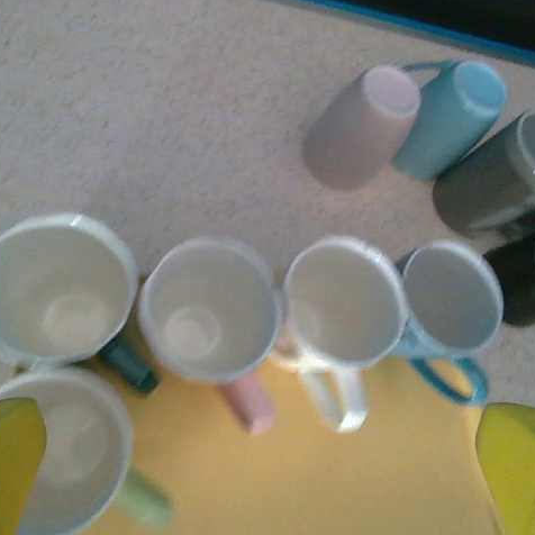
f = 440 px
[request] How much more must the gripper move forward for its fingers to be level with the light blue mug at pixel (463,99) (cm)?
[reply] 34.0
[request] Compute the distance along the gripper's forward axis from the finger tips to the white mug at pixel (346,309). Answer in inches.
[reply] 7.5
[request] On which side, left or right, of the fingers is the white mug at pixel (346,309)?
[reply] right
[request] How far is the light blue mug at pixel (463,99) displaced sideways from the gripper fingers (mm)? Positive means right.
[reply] +177
